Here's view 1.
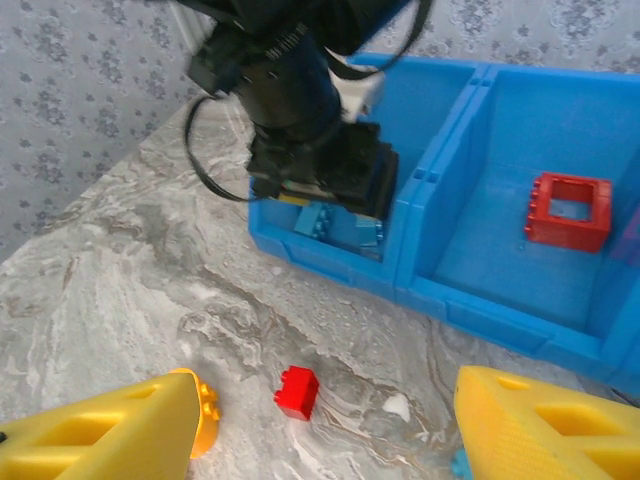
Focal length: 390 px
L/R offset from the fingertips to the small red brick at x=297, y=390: Left 18mm.
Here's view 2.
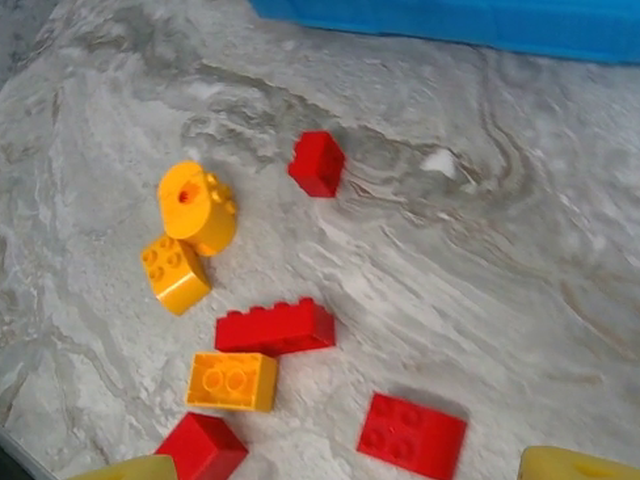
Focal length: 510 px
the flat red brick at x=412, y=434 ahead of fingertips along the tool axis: 124mm.
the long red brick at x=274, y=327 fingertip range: 195mm.
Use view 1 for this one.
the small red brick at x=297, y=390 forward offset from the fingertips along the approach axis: 148mm.
